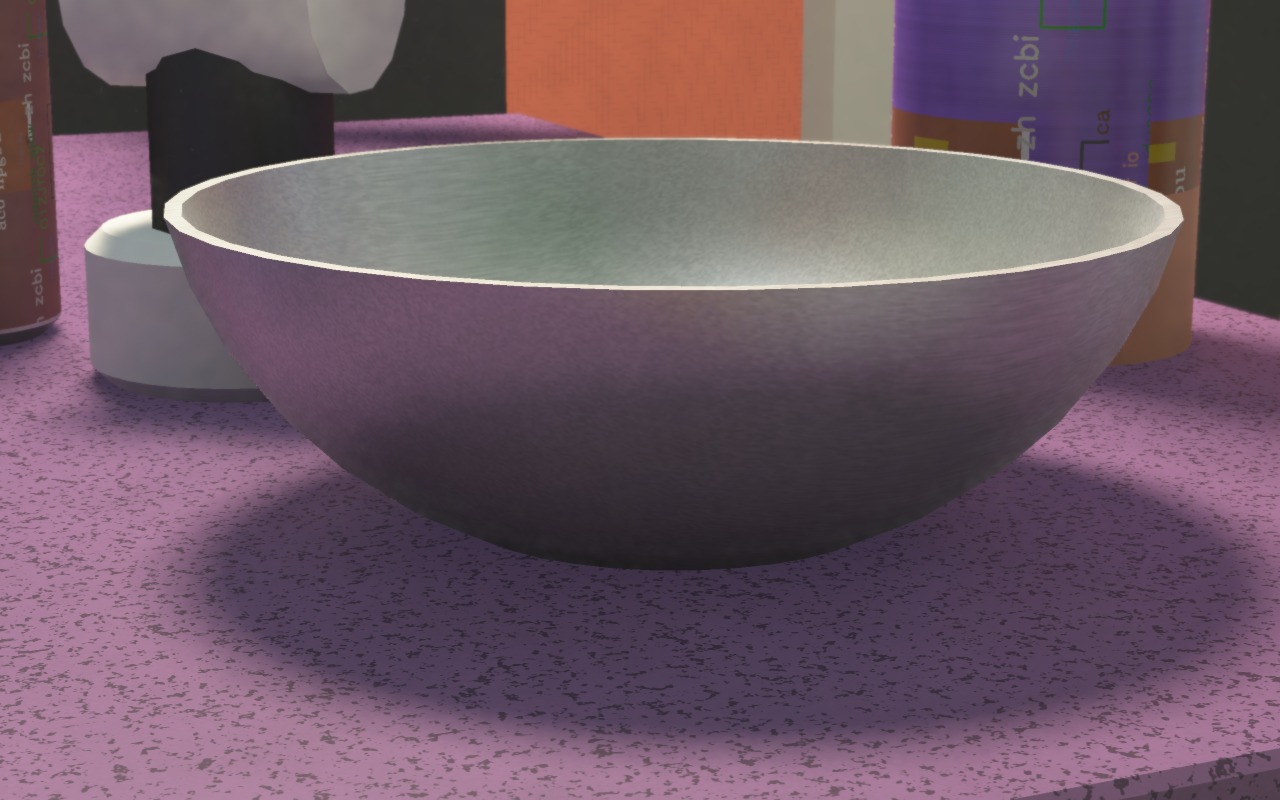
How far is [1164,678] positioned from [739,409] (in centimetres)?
7.5

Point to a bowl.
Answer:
[672,372]

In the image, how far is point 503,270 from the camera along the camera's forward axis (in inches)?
20.15

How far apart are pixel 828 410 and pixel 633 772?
0.071m

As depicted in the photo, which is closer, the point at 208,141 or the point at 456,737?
the point at 456,737

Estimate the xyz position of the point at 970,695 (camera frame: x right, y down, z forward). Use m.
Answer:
(0.048, 0.043, 0.354)

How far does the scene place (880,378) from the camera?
366mm

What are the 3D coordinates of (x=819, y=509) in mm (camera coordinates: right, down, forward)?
(29, 18, 388)

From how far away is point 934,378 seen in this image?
0.370 meters

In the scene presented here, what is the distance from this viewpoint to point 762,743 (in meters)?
0.335

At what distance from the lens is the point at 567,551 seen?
15.93 inches

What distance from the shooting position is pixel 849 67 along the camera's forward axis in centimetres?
240.4

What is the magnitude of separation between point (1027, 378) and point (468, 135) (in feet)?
2.135

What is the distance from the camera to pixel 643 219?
0.523m

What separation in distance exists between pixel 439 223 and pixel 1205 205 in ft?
9.840

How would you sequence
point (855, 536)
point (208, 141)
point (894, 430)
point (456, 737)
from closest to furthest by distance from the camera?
point (456, 737)
point (894, 430)
point (855, 536)
point (208, 141)

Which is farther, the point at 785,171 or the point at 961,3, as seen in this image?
the point at 961,3

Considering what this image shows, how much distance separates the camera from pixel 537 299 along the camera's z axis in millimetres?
354
